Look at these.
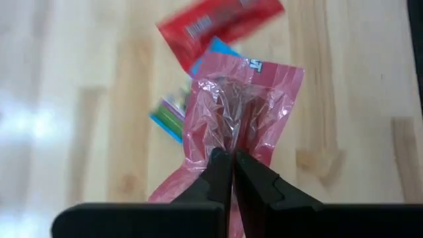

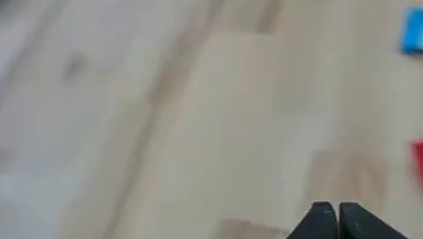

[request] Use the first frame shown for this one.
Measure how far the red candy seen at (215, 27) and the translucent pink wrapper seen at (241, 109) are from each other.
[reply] ~117 millimetres
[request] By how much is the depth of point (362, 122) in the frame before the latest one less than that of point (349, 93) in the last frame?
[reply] 82 millimetres
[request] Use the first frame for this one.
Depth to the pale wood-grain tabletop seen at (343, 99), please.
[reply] ~178 millimetres
